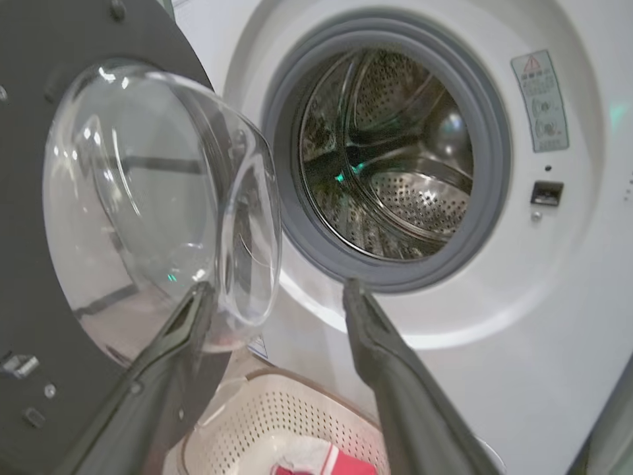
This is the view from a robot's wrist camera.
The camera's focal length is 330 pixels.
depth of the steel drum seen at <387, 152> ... 76.9 cm
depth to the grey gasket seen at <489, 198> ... 34.3 cm
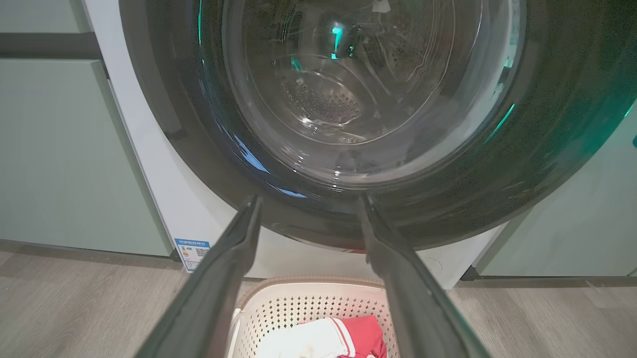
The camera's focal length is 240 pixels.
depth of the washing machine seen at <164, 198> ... 40.9 cm
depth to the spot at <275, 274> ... 52.8 cm
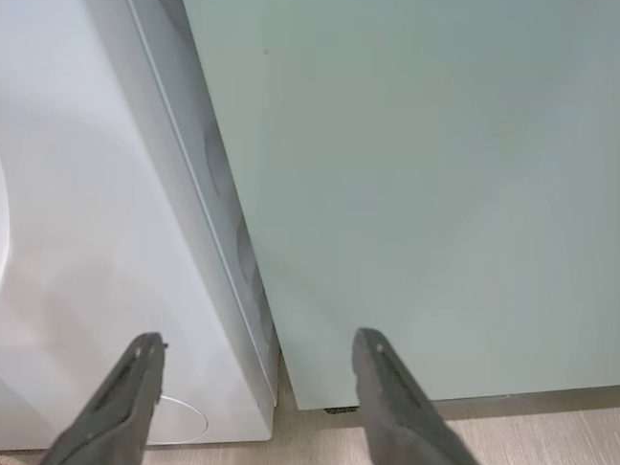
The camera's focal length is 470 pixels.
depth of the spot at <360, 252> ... 30.0 cm
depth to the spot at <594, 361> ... 39.5 cm
